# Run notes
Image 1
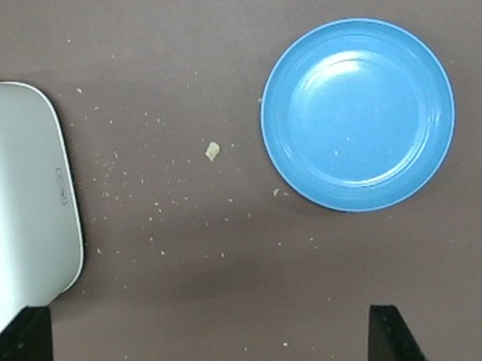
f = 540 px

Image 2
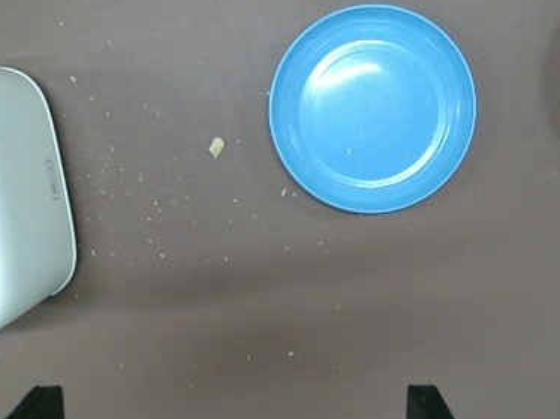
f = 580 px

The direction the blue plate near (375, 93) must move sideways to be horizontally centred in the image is left.
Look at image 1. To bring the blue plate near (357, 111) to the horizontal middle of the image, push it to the left.
